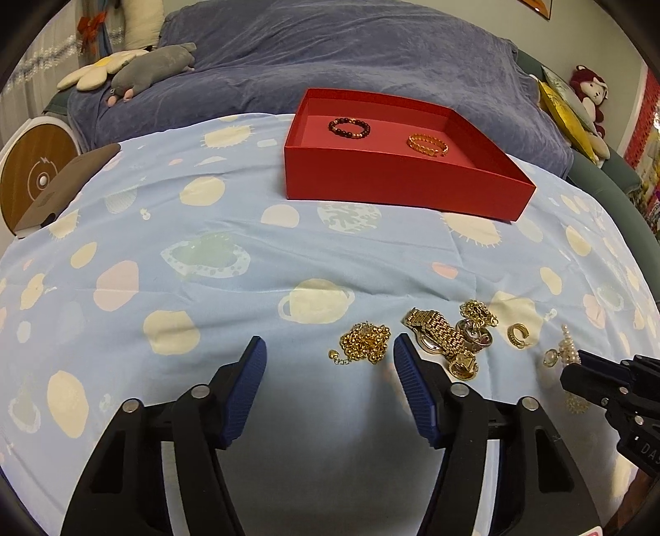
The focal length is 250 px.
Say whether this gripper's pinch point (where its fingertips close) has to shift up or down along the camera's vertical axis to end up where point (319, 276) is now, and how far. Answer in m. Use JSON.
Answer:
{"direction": "up", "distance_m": 0.035}

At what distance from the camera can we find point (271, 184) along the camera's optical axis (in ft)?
0.713

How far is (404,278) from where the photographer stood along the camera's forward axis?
15.7 centimetres

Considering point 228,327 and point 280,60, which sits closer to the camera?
point 228,327

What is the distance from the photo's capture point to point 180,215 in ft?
0.603

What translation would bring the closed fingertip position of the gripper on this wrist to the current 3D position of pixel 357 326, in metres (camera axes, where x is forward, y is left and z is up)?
(0.006, -0.015, 0.008)

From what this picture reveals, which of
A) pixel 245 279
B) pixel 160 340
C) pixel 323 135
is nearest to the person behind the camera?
pixel 160 340

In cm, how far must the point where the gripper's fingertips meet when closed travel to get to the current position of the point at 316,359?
1.1

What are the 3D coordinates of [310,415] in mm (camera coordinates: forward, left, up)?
(109, 10, -66)

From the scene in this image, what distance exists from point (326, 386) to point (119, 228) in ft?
0.729

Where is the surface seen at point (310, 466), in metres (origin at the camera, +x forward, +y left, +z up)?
(0.093, 0.010, -0.087)

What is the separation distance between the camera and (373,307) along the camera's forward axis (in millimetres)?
149

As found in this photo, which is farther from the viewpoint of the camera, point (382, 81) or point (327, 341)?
point (382, 81)

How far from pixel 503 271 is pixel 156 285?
10.29 inches

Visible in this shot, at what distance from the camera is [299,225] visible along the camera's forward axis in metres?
0.186

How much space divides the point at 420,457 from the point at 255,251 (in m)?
0.155

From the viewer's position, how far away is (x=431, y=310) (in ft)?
0.450

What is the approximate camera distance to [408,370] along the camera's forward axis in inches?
3.72

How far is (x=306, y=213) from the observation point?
0.194 metres

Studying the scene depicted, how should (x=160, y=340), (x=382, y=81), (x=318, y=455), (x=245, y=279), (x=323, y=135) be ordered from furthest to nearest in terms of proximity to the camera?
(x=382, y=81) > (x=323, y=135) > (x=245, y=279) > (x=160, y=340) > (x=318, y=455)

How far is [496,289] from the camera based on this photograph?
0.524 ft

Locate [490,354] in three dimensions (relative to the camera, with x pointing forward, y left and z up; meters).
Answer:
(0.134, -0.101, -0.049)

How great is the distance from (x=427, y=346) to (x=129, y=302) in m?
0.191

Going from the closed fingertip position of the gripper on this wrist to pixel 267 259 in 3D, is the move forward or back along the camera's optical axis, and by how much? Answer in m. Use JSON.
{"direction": "forward", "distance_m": 0.028}

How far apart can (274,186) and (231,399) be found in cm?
18.8

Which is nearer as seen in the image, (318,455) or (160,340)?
(318,455)

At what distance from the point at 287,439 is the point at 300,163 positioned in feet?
0.586
